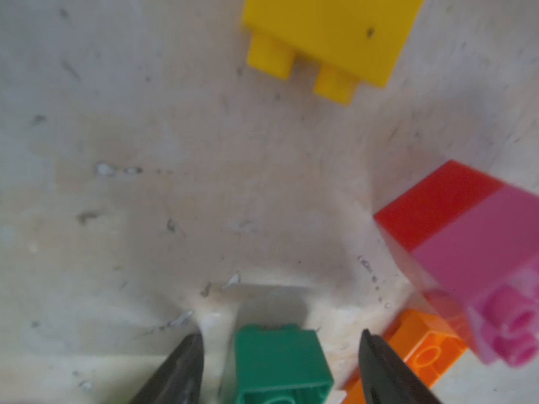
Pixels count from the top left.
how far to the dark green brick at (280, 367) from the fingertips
0.5 in
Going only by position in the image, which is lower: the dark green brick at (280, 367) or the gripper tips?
the dark green brick at (280, 367)
